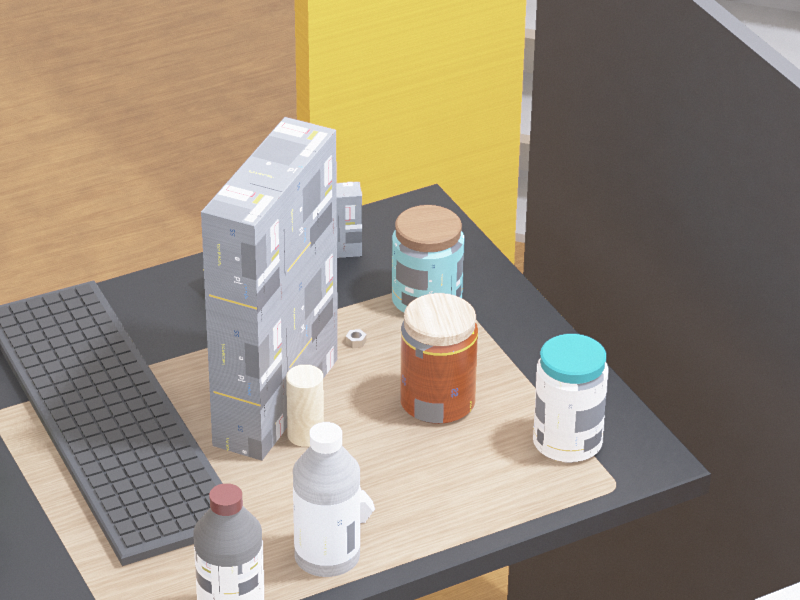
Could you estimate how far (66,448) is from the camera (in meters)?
2.484

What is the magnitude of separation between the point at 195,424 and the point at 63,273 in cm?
153.5

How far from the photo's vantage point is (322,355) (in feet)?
8.457

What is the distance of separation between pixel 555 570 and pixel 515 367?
0.679 metres

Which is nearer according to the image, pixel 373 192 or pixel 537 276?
pixel 537 276

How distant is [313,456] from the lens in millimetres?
2294

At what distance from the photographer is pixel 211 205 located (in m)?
2.340

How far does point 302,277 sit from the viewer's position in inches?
97.06

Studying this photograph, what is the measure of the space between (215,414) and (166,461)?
2.71 inches

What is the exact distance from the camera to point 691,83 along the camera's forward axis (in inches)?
101.02

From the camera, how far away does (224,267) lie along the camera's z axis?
92.94 inches

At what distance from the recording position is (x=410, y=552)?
7.830 feet

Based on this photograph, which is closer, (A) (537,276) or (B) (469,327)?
(B) (469,327)

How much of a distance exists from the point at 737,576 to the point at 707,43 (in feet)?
2.094

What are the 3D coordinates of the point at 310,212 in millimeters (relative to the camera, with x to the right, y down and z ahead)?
(-89, -87, 2440)

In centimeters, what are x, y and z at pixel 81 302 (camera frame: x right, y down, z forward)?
(-34.8, 0.3, 267.4)

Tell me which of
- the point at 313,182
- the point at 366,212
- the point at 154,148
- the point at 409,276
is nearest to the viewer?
the point at 313,182
